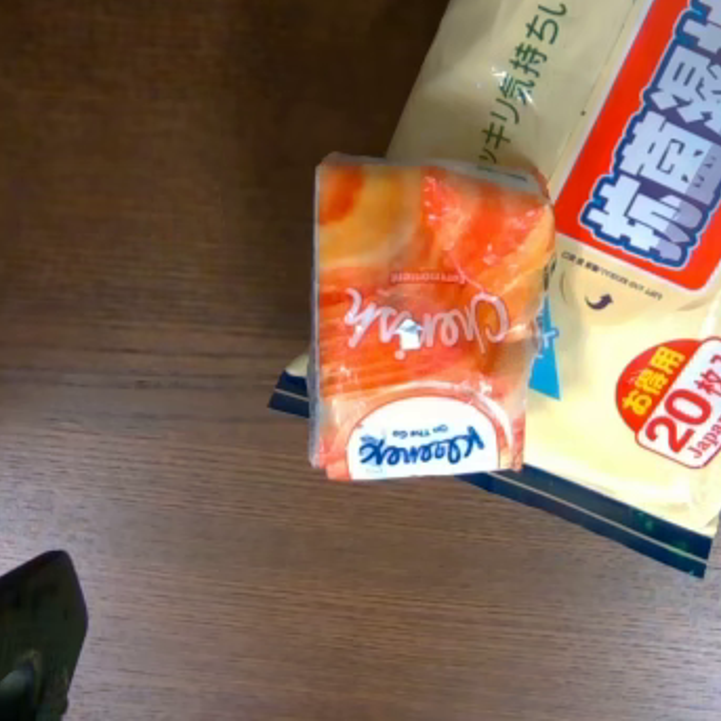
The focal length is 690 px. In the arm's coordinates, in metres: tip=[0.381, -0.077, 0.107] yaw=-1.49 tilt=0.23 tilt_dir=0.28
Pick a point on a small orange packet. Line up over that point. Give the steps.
Small orange packet: at (436, 230)
Spot straight below the gripper: (431, 425)
Gap right in the picture ≈ 0.001 m
Gap up in the picture ≈ 0.045 m
Picture right, in the arm's axes = (cos(yaw), sin(yaw)) = (cos(-1.49), sin(-1.49)) = (0.081, -0.997)
Picture up, in the arm's axes = (-sin(yaw), cos(yaw)) = (0.997, 0.081)
Move = gap right × picture right + gap up × picture up = 0.001 × (0.081, -0.997) + 0.045 × (0.997, 0.081) = (0.045, 0.003) m
Goal = tip + move = (0.381, -0.077) + (0.045, 0.003) = (0.426, -0.074) m
Length of the move = √(0.045² + 0.003²) = 0.045 m
Lined up before the move (within 0.02 m)? 0.045 ≥ 0.02, so no
